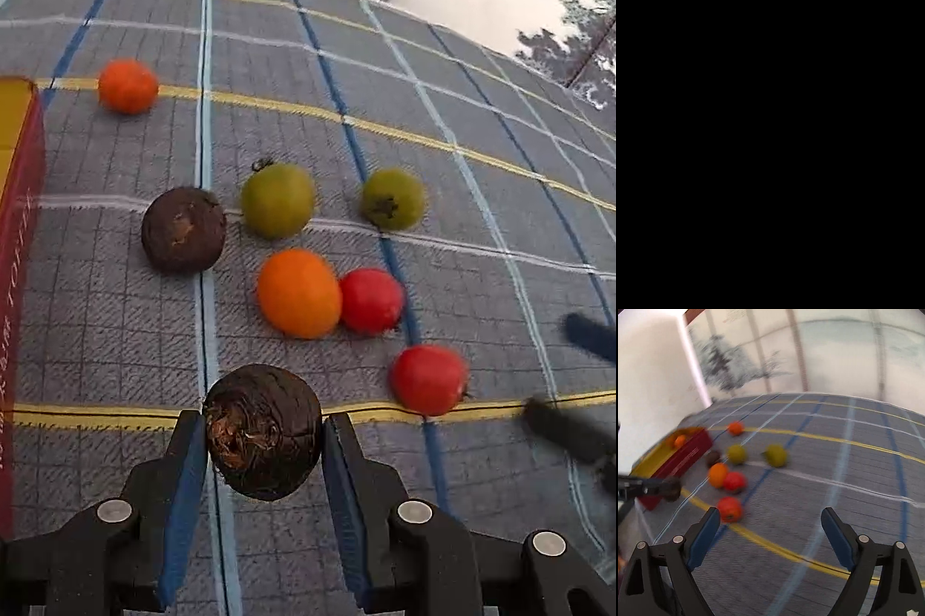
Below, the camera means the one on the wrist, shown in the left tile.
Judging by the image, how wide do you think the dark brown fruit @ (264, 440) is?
29 mm

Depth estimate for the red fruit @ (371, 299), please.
199 mm

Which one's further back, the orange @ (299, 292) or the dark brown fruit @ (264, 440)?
the orange

